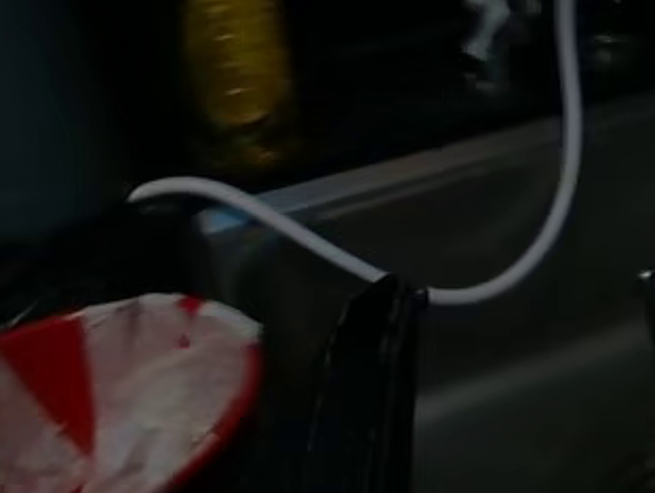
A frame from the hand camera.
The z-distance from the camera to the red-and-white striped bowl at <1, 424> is 325 mm.
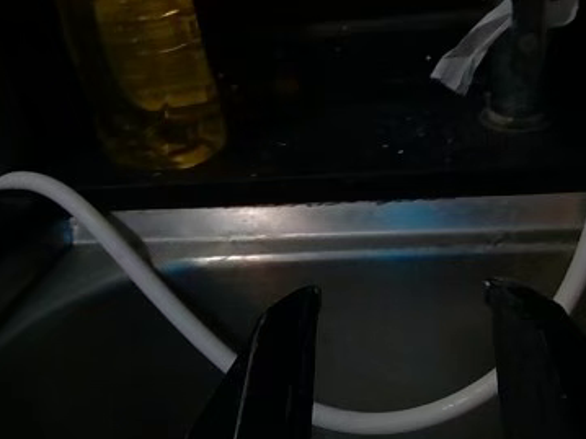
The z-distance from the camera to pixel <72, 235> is 378 mm.
